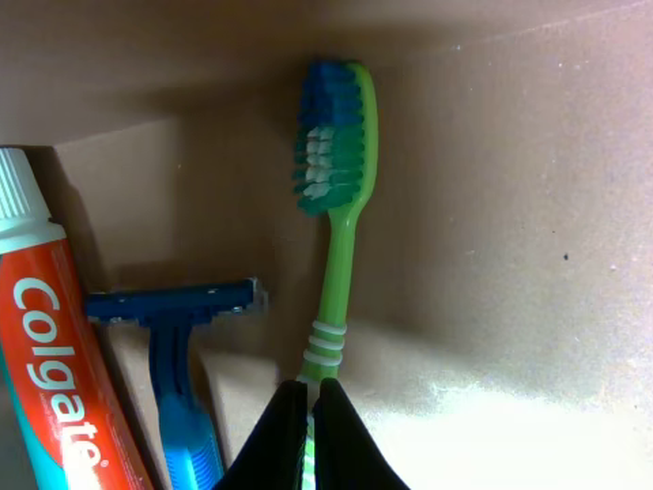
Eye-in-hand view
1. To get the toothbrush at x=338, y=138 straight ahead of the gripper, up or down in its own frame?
up
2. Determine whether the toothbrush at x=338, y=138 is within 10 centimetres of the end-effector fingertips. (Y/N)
Y
